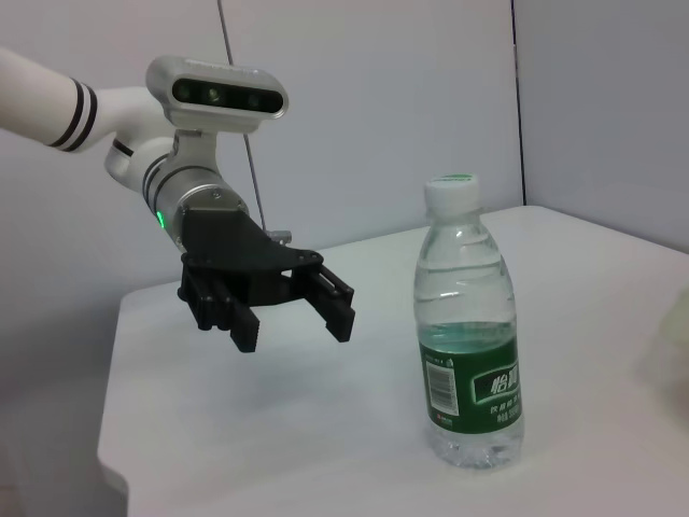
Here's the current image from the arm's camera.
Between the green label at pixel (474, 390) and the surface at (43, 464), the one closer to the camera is the green label at pixel (474, 390).
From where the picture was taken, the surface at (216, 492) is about 0.421 meters away.
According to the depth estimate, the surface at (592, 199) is 0.850 meters from the camera.
